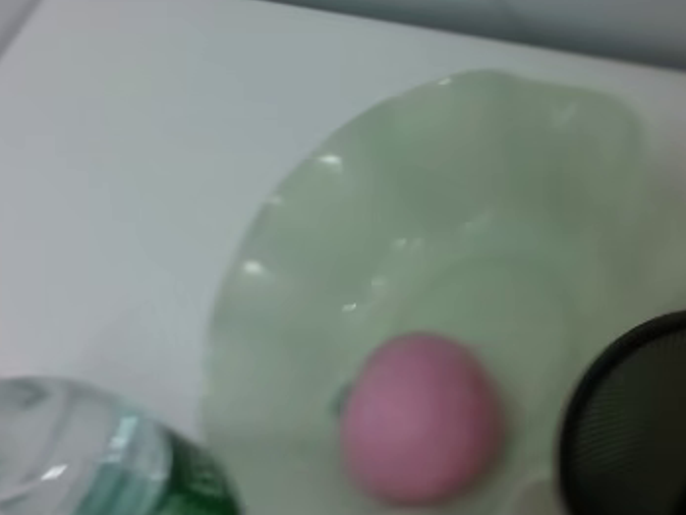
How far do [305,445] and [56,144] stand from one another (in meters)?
0.345

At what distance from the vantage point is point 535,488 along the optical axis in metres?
0.471

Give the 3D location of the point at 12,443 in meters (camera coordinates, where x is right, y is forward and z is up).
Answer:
(-0.118, 0.433, -0.066)

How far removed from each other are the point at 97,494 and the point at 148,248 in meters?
0.239

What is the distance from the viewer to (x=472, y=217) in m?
0.538

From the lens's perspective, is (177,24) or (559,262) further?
(177,24)

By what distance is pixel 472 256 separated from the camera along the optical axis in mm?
535

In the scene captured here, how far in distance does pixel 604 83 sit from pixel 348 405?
0.198 meters

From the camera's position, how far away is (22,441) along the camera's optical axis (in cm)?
43.4

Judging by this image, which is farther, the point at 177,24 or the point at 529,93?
the point at 177,24

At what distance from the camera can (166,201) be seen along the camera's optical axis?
68.1 centimetres

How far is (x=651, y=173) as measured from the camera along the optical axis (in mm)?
449

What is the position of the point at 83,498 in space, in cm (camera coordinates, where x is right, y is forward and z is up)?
(-9.6, 44.8, -8.9)

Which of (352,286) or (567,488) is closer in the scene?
(567,488)

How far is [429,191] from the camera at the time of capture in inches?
21.24

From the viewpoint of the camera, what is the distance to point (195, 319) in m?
0.621

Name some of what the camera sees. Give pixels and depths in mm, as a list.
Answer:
- bottle [85,486]: 447 mm

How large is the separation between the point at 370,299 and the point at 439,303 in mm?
34
